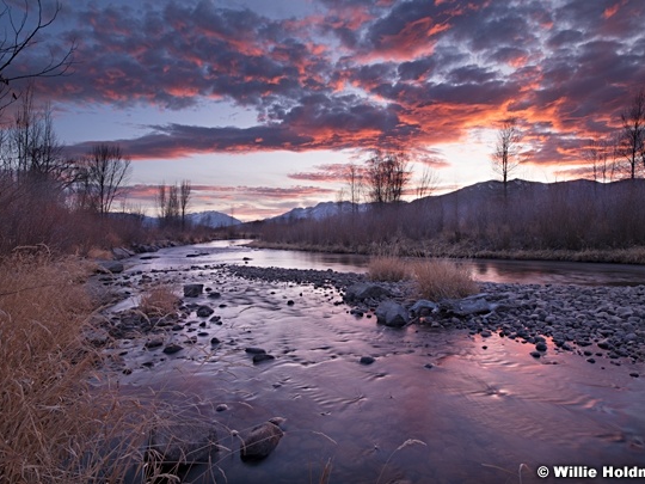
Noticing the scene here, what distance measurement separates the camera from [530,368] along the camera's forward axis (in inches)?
191

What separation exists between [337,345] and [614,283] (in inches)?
406

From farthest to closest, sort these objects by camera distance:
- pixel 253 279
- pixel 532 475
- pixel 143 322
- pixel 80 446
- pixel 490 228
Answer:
pixel 490 228 → pixel 253 279 → pixel 143 322 → pixel 532 475 → pixel 80 446

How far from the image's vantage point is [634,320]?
21.0 ft

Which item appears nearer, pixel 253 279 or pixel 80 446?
pixel 80 446

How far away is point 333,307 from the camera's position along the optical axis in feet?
28.6

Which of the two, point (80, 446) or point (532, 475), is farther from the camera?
point (532, 475)

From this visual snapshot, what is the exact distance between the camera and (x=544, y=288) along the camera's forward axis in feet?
34.4

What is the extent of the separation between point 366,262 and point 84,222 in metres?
14.6

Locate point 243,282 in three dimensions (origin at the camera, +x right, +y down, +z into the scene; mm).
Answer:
(-2839, 1455, 13222)

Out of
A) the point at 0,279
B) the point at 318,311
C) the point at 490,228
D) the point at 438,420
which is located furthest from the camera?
the point at 490,228

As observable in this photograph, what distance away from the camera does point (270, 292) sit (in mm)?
11078

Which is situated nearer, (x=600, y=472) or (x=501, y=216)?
(x=600, y=472)

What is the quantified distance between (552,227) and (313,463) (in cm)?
2212

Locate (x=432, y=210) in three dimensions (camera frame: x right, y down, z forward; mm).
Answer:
(8680, -2431, 29260)

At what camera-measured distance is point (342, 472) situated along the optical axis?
287cm

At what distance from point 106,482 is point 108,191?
4507 centimetres

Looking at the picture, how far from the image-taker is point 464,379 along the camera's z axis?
180 inches

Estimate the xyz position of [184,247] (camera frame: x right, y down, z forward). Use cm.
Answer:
(-1503, 67, 4026)

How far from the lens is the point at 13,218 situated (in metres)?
7.71

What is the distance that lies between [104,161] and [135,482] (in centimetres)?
4571

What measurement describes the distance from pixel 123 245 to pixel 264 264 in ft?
53.1

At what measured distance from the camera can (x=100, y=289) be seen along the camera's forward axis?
934cm
